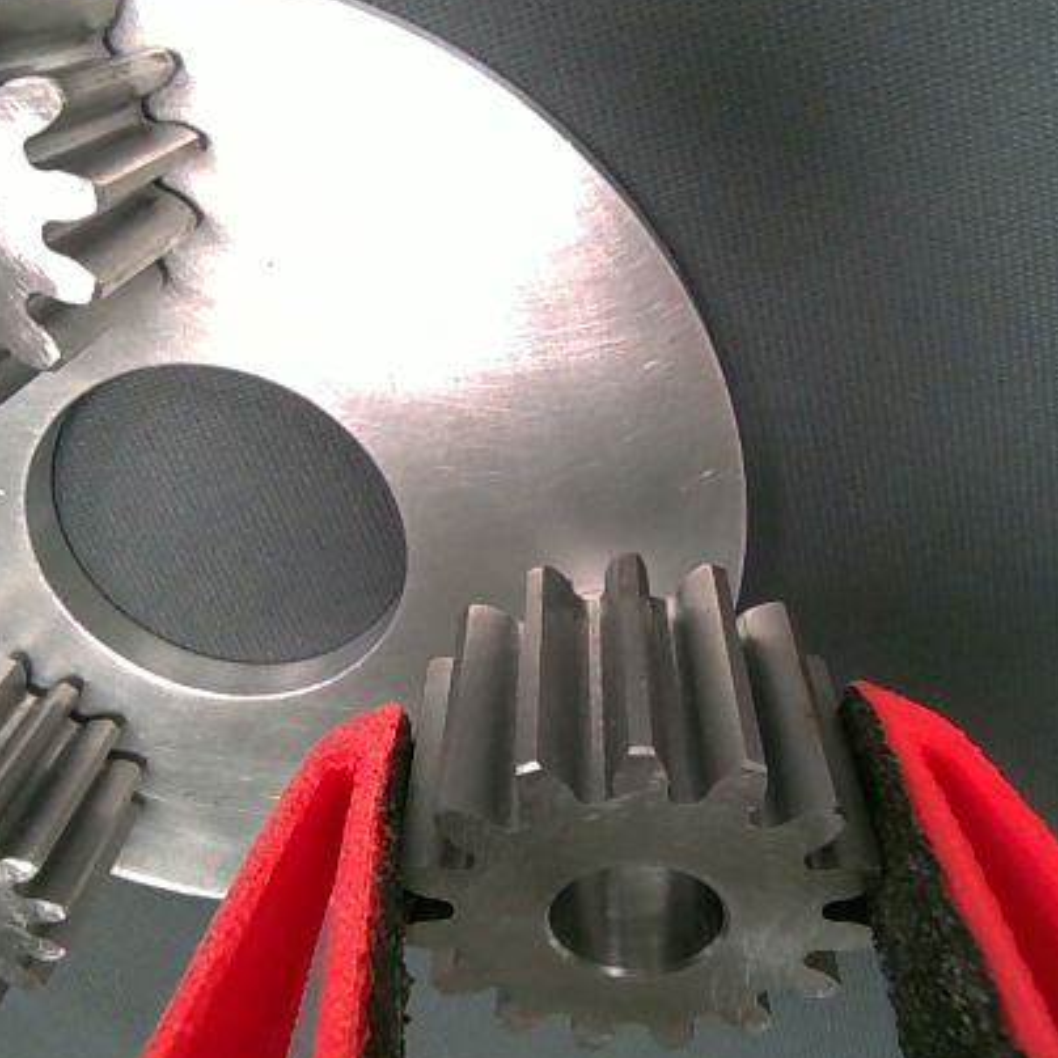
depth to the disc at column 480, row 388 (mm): 119
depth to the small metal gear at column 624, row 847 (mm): 80
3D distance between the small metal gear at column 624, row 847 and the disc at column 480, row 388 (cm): 6
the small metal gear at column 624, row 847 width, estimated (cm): 4
